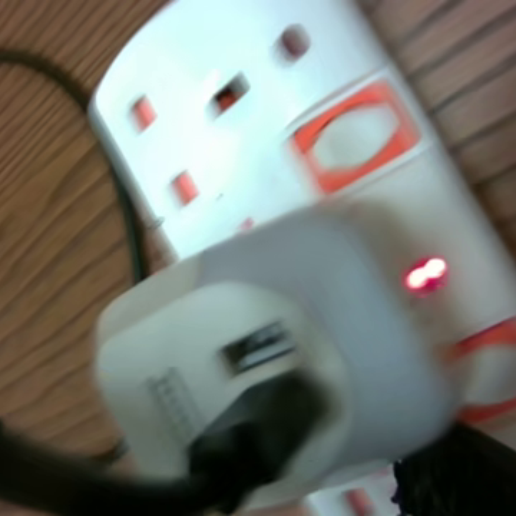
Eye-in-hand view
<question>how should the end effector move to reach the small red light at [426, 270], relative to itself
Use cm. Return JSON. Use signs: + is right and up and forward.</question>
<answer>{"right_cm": 4.5, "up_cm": 3.0, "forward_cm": 1.2}</answer>
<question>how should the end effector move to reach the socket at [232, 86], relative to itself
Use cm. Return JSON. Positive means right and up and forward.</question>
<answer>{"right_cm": 0.7, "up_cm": 6.2, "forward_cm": 3.8}</answer>
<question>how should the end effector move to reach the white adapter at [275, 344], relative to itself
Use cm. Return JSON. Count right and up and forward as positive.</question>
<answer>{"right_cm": 1.2, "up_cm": 2.8, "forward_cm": -1.1}</answer>
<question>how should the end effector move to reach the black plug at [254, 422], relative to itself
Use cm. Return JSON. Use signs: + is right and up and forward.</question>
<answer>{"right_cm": 0.7, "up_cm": 2.7, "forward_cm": -2.7}</answer>
